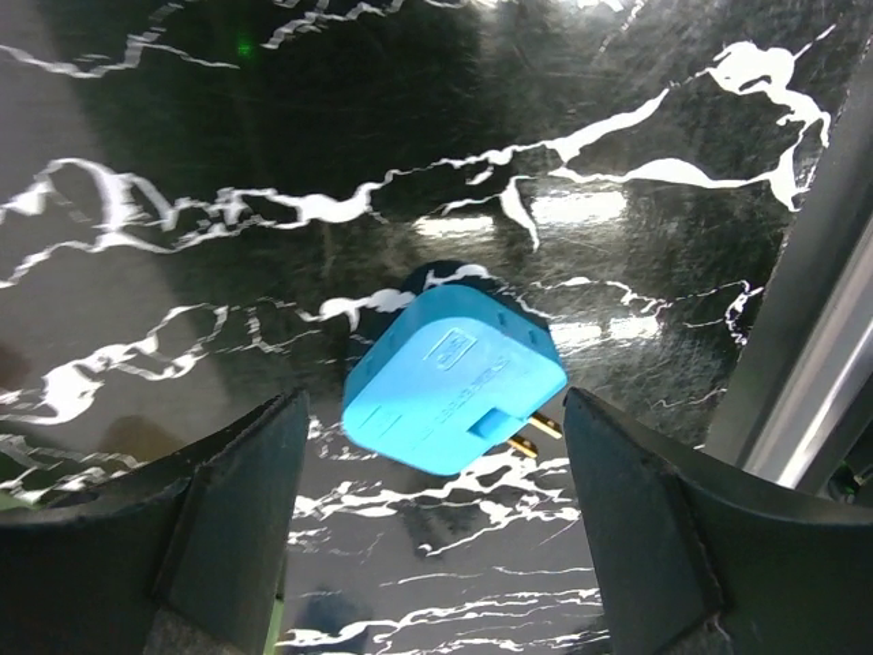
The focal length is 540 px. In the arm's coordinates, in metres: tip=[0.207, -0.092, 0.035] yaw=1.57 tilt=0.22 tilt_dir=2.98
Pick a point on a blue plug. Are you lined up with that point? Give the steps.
Blue plug: at (461, 369)
Spot straight below the gripper: (434, 370)
Gap right in the picture ≈ 0.009 m
Gap up in the picture ≈ -0.001 m
Picture right, in the arm's axes = (cos(yaw), sin(yaw)) = (cos(1.57), sin(1.57)) = (0.001, 1.000)
Picture up, in the arm's axes = (-sin(yaw), cos(yaw)) = (-1.000, 0.001)
Move = gap right × picture right + gap up × picture up = 0.009 × (0.001, 1.000) + (-0.001) × (-1.000, 0.001) = (0.001, 0.009) m
New position = tip + move = (0.207, -0.092) + (0.001, 0.009) = (0.208, -0.083) m
Distance to move = √(0.001² + 0.009²) = 0.009 m
Lined up (within 0.02 m)? 0.009 < 0.02, so yes
